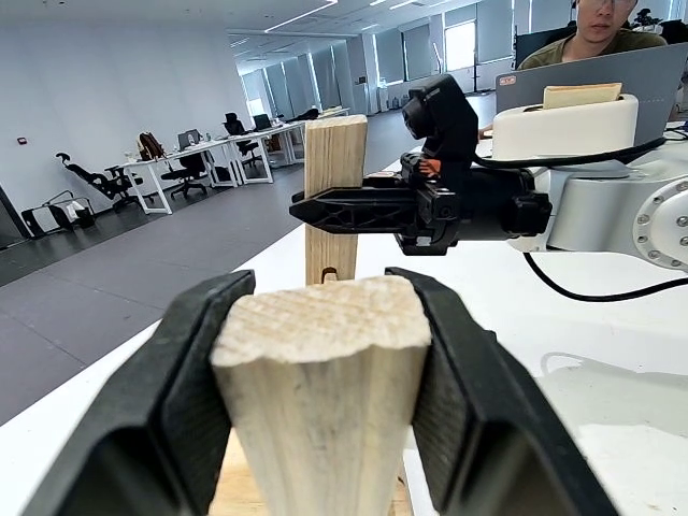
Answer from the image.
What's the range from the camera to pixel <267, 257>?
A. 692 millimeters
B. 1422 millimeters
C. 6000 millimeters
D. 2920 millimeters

A.

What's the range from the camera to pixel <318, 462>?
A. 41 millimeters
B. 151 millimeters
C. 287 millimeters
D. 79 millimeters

D.

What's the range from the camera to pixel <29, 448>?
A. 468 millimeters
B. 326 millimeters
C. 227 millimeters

B.

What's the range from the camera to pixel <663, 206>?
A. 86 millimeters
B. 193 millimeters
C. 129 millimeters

B.

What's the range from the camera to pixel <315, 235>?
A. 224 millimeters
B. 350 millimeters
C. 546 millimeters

A.

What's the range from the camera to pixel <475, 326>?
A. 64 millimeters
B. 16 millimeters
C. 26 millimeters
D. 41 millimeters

A.

